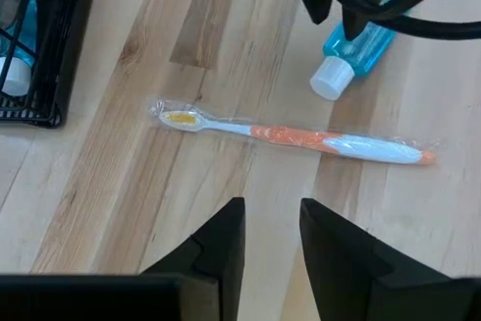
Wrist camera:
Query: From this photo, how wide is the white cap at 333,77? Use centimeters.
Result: 2.1 centimetres
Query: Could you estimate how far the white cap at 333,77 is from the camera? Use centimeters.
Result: 20.9 centimetres
